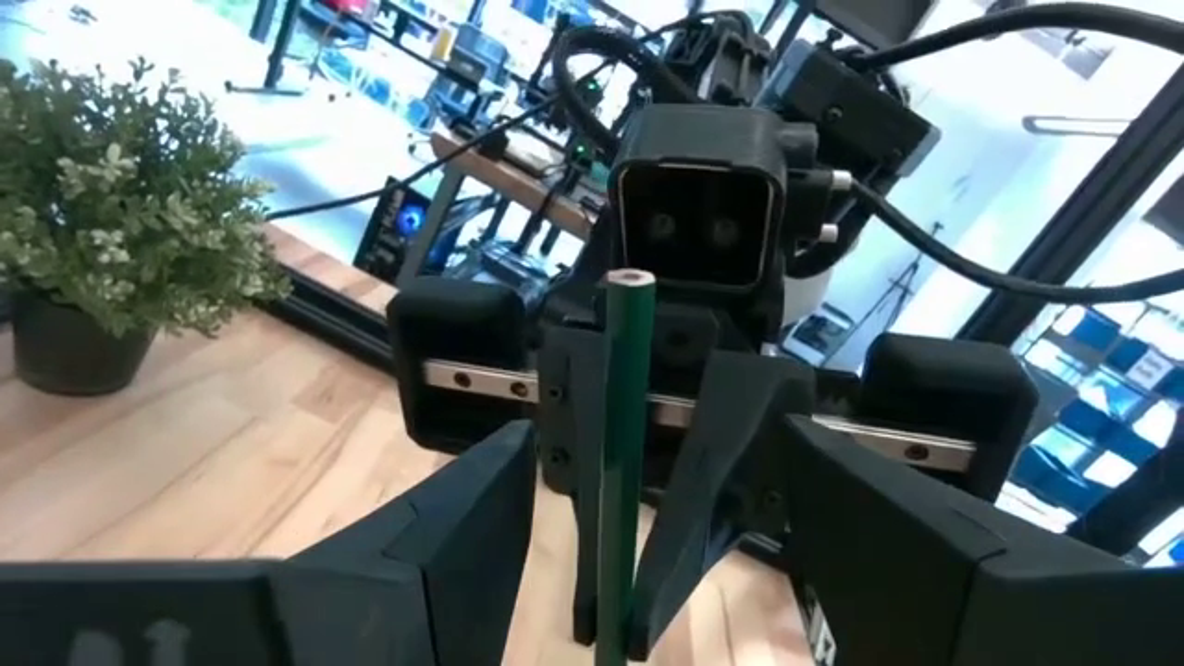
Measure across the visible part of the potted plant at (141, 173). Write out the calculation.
Real size ≈ 19.4 cm
Opposite edges: (140, 60), (144, 354)
Size in the image = √((144 − 140)² + (354 − 60)²) = 294 px
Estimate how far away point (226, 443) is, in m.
0.439
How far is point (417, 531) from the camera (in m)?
0.065
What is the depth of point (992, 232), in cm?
393.4
